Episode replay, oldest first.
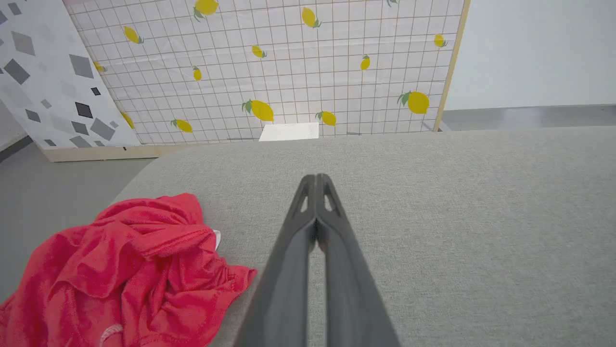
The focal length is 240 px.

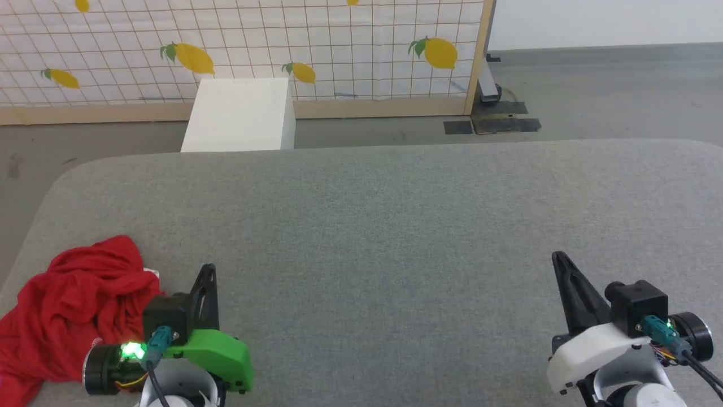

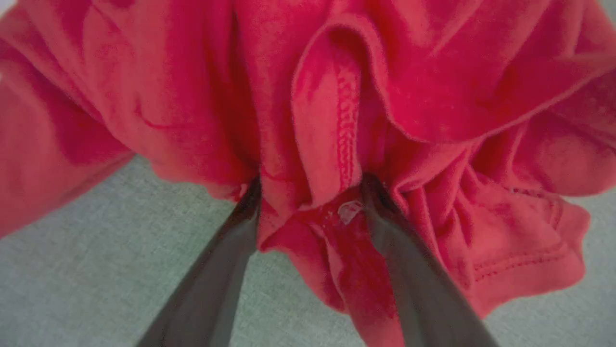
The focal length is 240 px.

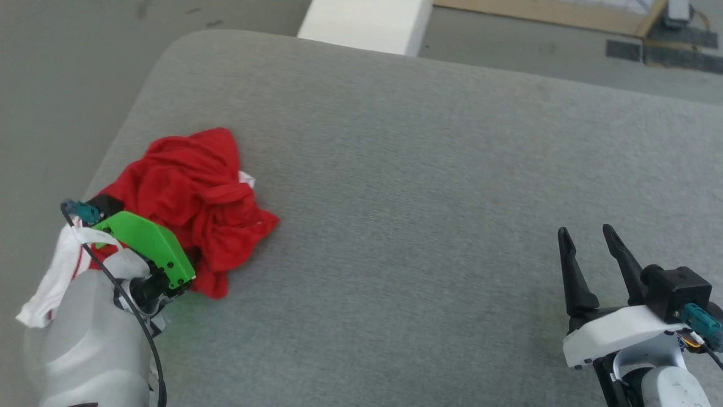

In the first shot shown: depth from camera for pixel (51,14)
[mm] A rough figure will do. 723
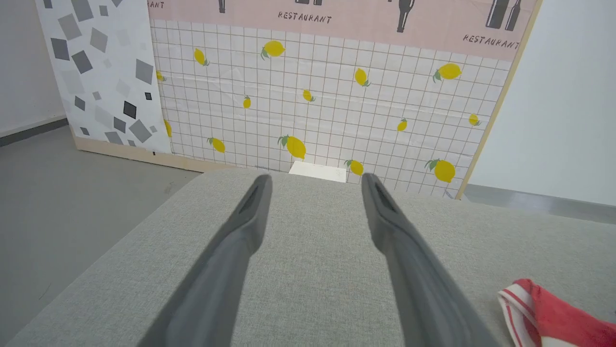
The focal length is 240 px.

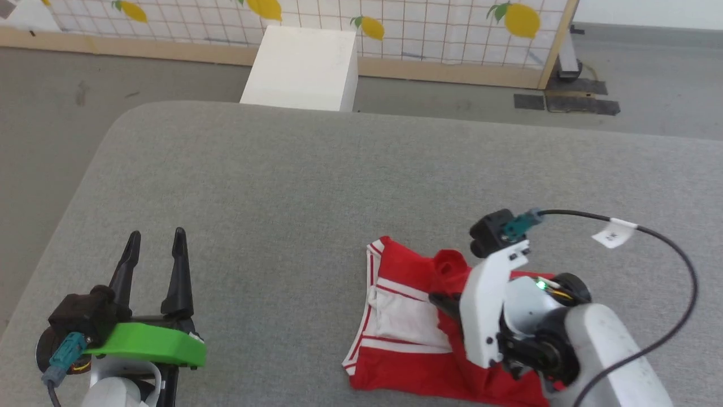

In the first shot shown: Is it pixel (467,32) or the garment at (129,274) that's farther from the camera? pixel (467,32)
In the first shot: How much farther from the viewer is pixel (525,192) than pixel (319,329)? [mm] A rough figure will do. 87
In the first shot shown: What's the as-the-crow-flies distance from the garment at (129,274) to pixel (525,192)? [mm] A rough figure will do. 413
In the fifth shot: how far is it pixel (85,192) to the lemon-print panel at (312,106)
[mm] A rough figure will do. 988
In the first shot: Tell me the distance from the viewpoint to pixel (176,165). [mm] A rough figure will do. 419
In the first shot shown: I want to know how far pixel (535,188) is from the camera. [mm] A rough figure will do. 274
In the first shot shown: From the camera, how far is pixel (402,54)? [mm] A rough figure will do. 776
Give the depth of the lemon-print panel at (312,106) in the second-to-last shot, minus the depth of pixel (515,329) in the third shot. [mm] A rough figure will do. 761
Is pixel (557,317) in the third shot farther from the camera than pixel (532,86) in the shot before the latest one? Nope.
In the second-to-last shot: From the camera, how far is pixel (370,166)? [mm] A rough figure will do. 953
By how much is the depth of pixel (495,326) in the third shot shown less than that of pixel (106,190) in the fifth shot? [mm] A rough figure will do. 834
